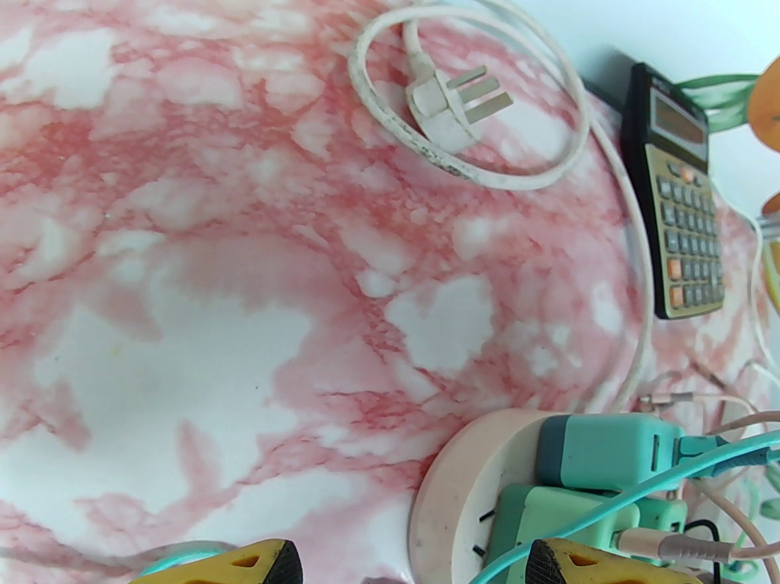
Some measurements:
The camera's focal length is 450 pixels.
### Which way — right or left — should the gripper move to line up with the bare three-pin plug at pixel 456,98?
right

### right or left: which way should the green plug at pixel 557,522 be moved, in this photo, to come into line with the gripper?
left

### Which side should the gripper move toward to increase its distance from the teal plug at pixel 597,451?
left

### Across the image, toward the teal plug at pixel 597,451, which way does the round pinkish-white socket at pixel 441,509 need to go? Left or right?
right

